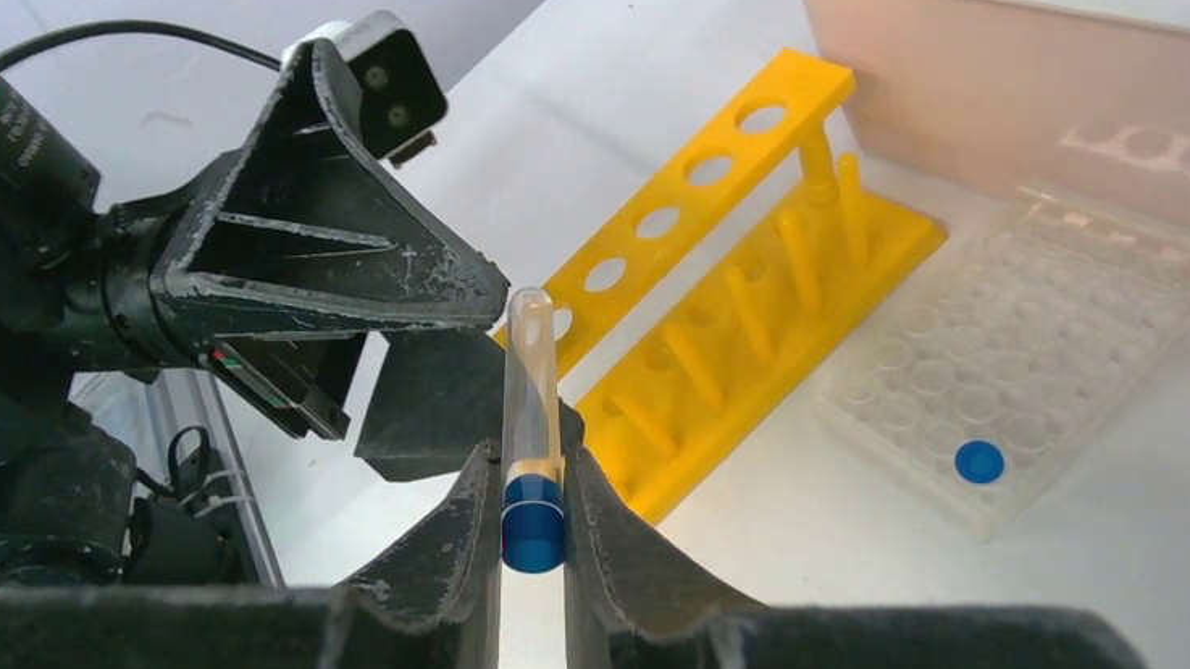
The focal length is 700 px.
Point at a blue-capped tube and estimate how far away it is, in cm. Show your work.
Pixel: (530, 445)
Endpoints: (504, 430), (557, 430)
Span in the image = 557 − 504 = 53 px
Physical span ≈ 1.1 cm
Depth = focal length × physical span ÷ span in the image = 700 × 1.1 ÷ 53 = 14.5 cm
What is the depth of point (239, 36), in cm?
55.7
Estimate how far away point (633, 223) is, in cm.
30.5
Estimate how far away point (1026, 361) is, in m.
0.283
